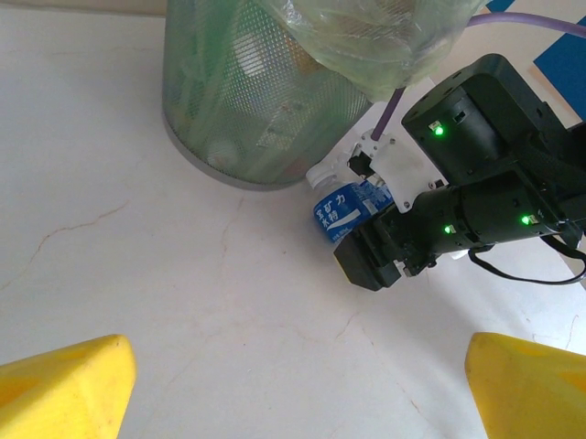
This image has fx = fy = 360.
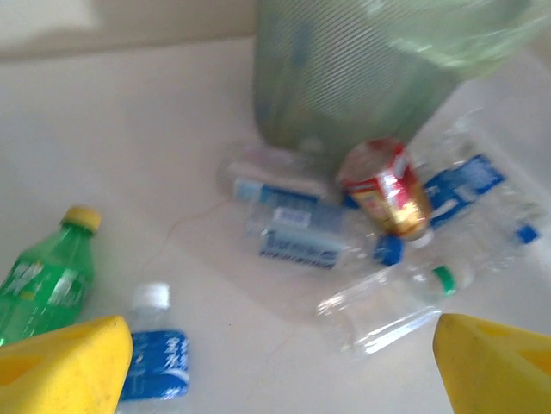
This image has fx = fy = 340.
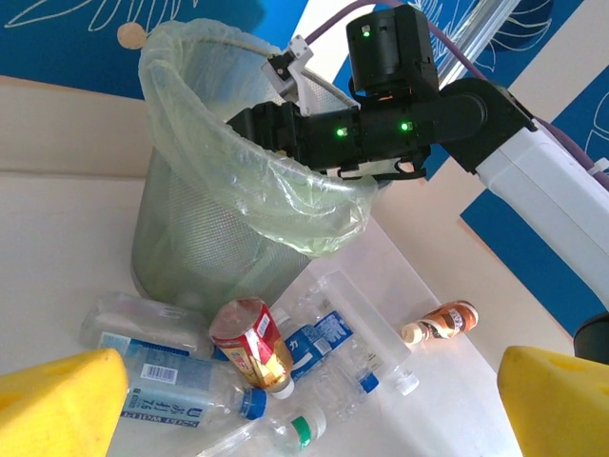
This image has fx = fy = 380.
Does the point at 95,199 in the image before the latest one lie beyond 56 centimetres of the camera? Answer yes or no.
no
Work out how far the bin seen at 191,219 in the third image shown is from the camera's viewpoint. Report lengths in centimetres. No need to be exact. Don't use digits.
thirty-six centimetres
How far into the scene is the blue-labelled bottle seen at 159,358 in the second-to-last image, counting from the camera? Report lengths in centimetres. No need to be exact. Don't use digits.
twenty-five centimetres
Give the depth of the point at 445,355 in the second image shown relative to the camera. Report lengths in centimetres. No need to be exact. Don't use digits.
nine centimetres
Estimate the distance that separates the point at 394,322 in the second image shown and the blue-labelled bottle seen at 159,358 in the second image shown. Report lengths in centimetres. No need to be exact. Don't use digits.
nineteen centimetres
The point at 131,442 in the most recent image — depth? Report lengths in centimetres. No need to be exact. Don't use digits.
thirty-five centimetres
